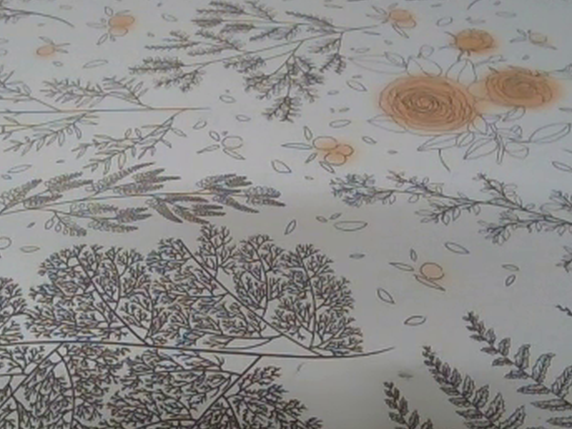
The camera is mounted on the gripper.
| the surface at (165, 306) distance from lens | 20.6 centimeters |
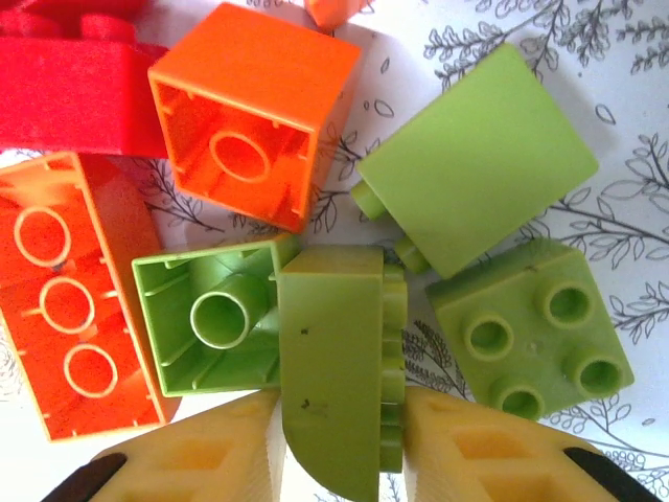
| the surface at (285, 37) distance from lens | 8.0 centimeters |
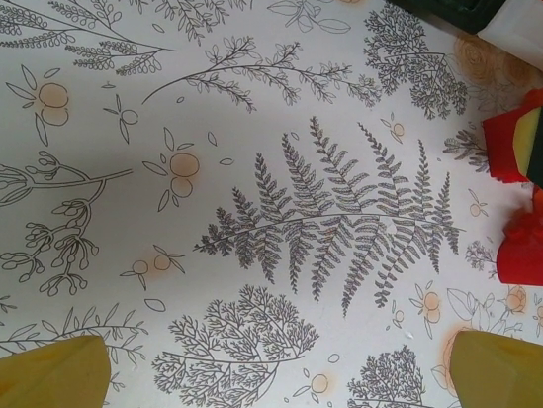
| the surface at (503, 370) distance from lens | 7.3 centimeters |
